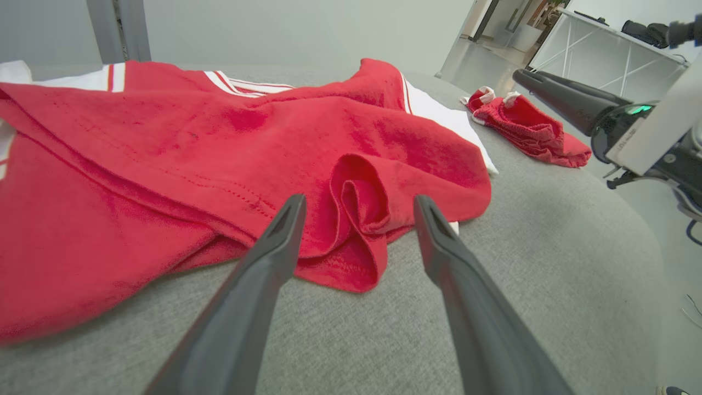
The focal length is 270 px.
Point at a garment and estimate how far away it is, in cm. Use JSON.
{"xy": [532, 130], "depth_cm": 33.1}
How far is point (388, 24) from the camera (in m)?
0.759
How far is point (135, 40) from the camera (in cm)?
44.7
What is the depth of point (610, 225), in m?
0.302
